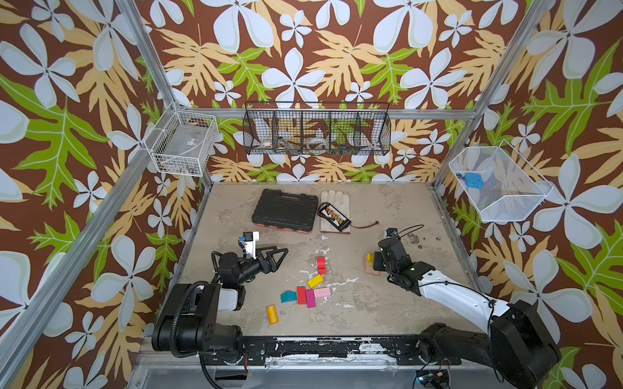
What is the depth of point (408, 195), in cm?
119.5
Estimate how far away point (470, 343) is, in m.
0.532
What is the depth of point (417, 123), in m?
1.003
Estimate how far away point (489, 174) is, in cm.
89.4
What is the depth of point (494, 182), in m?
0.852
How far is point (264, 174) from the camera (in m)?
1.233
